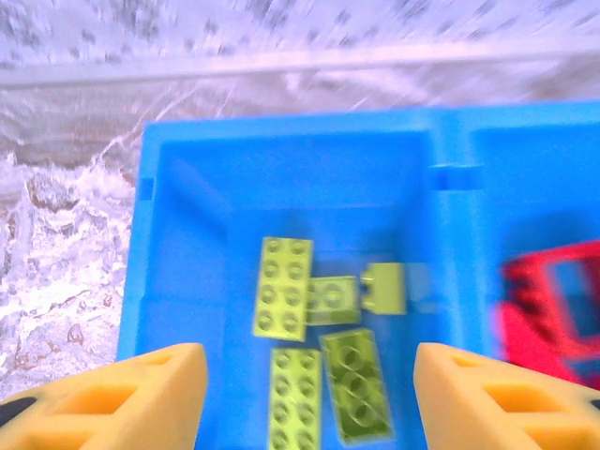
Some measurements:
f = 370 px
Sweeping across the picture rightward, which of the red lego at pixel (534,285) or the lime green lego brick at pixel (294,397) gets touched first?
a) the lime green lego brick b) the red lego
a
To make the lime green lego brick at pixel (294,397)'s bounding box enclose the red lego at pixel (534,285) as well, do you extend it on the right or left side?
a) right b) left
a
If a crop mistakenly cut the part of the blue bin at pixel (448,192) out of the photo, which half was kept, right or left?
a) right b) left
b
